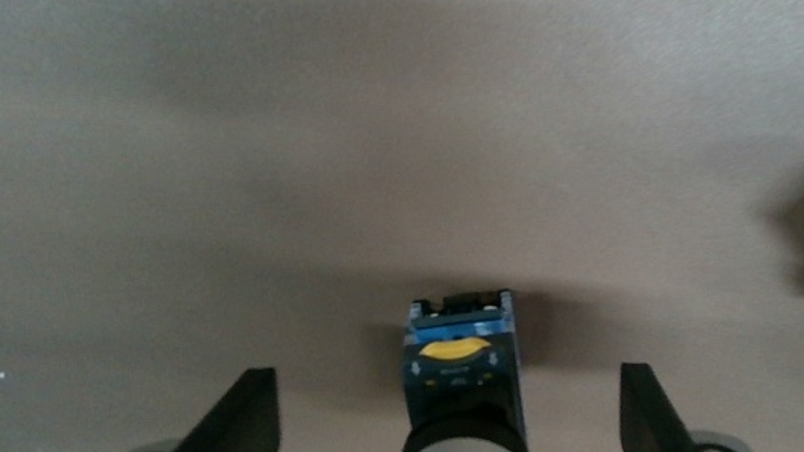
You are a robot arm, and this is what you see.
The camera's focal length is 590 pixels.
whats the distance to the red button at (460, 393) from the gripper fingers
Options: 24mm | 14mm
24mm
